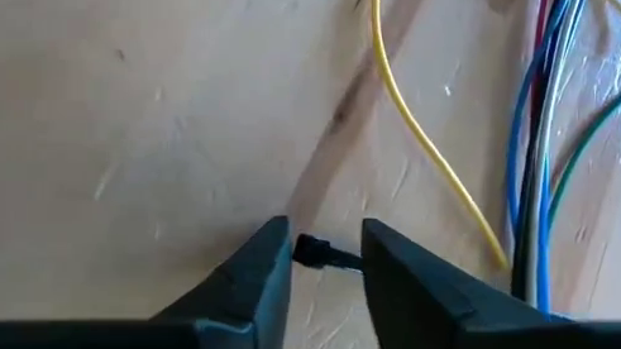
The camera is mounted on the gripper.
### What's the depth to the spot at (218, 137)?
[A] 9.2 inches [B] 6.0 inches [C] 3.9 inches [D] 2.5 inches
[C]

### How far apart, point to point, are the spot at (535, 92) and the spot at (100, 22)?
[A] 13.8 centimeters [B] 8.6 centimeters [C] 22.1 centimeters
[A]

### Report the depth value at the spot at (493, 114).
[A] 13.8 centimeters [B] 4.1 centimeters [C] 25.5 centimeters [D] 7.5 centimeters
[A]

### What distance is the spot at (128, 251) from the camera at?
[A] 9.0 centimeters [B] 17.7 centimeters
[A]

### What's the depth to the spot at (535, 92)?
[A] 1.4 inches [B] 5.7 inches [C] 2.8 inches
[B]

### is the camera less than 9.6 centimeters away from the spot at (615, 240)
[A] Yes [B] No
[B]

